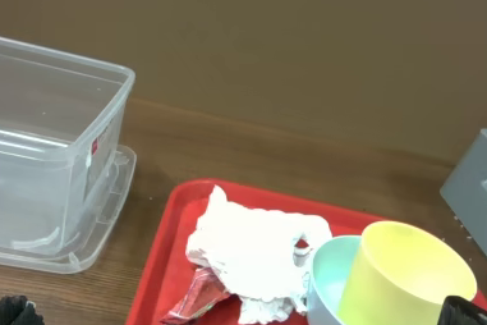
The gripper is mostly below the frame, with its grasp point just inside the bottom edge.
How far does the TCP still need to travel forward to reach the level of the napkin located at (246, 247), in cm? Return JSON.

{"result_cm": 19.6}

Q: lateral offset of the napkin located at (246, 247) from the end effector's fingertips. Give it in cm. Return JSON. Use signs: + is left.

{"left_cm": -0.5}

